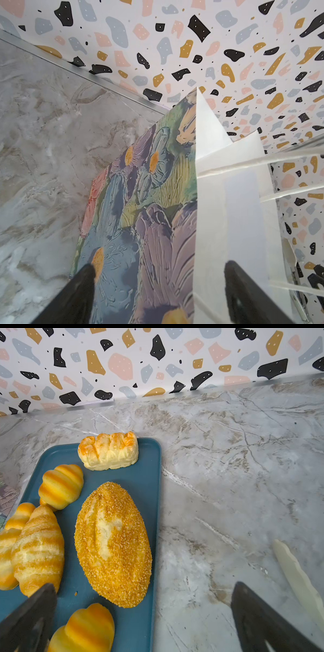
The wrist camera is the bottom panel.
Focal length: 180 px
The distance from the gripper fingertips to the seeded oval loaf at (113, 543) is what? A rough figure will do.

13cm

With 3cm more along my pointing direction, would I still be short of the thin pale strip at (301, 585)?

yes

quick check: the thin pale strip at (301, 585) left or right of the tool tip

right

